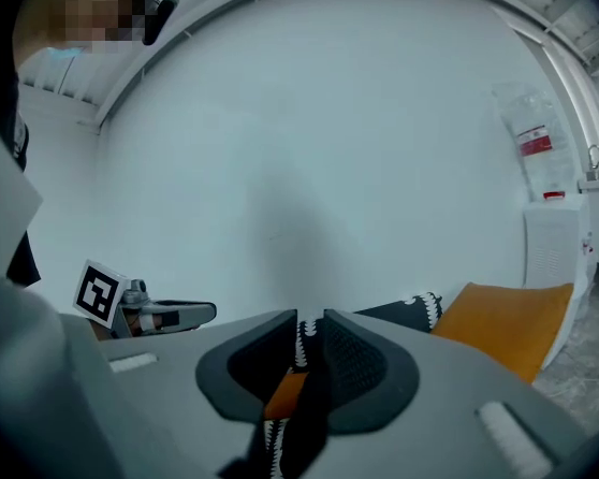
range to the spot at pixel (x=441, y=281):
51.1 centimetres
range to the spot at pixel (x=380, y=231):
55.4 centimetres
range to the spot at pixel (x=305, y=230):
62.1 centimetres
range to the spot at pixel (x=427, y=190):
48.6 centimetres
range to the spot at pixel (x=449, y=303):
50.4 centimetres
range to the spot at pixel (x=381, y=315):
57.6 centimetres
